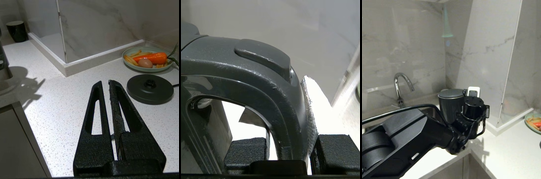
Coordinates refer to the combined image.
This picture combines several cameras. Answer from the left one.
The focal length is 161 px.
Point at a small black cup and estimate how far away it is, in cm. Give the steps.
Location: (16, 31)
Edge pixels: (14, 21), (20, 42)
Size in pixels = √((20 - 14)² + (42 - 21)²) = 22 px
True size ≈ 11.4 cm
Distance = focal length · true size / size in pixels = 161 · 11.4 / 22 = 83.4 cm
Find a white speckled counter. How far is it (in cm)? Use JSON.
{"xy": [59, 104], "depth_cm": 47.7}
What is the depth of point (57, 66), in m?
0.638
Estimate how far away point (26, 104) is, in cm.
48.4
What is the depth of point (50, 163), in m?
0.333
